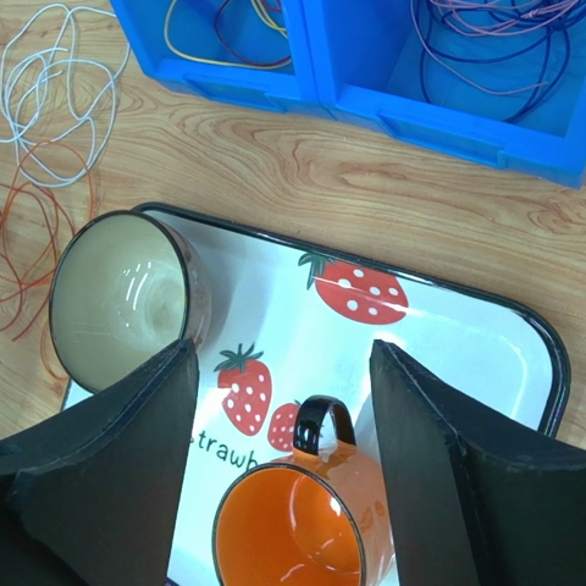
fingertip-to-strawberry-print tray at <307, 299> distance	218 mm.
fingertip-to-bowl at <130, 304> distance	292 mm.
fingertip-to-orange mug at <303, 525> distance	235 mm.
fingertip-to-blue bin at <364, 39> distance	234 mm.
